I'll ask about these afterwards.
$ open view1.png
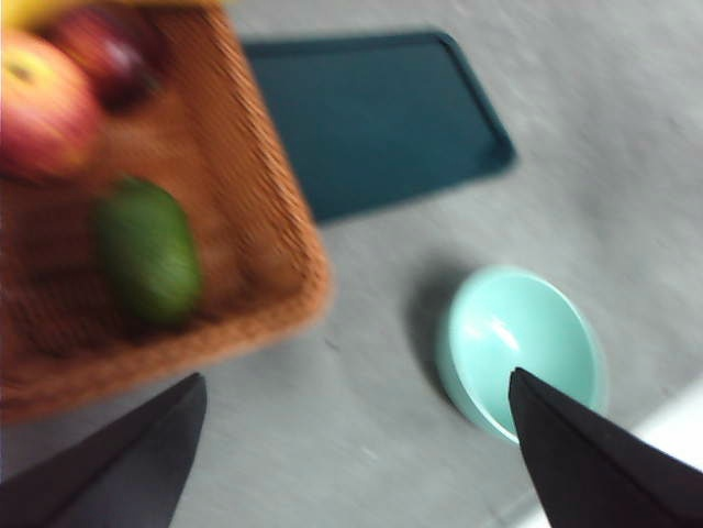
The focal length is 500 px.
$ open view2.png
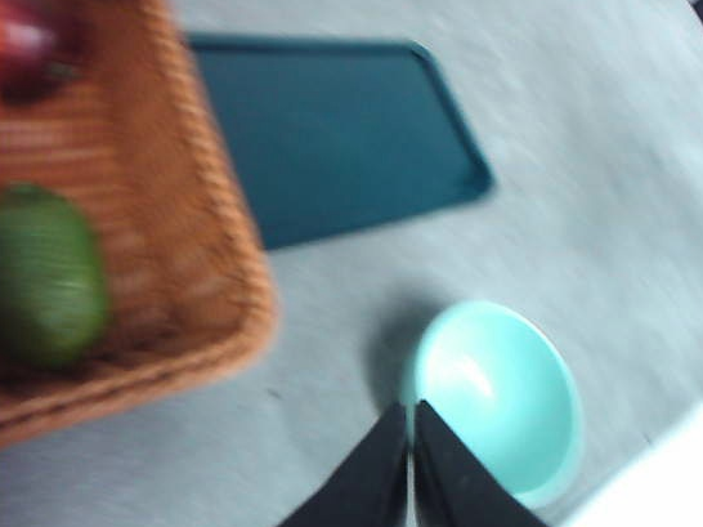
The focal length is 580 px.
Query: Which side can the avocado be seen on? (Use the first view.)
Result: left
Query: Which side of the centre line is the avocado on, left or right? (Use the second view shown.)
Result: left
